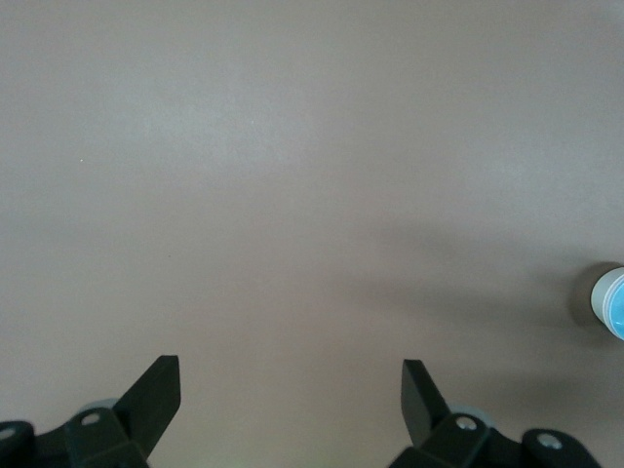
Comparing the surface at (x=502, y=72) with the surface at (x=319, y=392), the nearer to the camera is the surface at (x=502, y=72).
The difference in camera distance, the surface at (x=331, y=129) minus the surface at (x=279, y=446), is -9.0 cm.
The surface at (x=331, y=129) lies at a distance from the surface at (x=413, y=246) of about 22.2 cm.
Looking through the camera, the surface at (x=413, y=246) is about 59.8 cm away.
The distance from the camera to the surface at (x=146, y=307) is 63.8 cm.
